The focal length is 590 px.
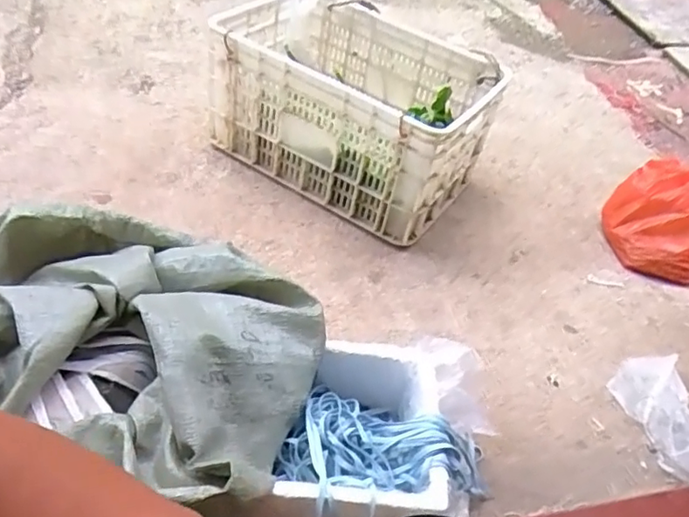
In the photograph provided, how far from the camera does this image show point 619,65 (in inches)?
78.82

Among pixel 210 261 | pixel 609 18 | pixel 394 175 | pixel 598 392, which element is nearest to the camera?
pixel 210 261

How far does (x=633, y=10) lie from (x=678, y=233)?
1270 mm

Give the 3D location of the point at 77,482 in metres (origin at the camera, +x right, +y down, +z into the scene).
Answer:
(-0.132, 0.111, 0.292)

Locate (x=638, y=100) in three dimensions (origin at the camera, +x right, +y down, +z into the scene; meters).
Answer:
(0.959, -0.514, 1.892)

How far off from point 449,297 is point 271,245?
390mm

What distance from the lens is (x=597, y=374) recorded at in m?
1.102

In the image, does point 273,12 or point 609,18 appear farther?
point 609,18

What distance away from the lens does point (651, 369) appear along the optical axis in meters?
1.085

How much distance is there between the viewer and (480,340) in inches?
45.04

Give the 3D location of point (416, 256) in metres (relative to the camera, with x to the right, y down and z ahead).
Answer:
(0.157, -0.005, 1.276)

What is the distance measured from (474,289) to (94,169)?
34.93 inches

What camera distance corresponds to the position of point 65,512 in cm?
27.8

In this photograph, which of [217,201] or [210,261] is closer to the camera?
[210,261]

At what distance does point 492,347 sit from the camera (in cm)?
112.9

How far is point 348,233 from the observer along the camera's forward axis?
129.3cm

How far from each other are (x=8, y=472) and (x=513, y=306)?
3.483 ft

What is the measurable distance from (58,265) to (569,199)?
1217mm

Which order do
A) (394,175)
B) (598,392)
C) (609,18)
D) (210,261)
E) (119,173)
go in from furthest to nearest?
(609,18), (119,173), (394,175), (598,392), (210,261)

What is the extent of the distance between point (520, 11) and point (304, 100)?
1.278 m

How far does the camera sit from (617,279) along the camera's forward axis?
1306mm

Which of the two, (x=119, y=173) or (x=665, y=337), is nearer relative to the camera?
(x=665, y=337)

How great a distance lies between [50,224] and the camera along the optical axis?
90.7 cm
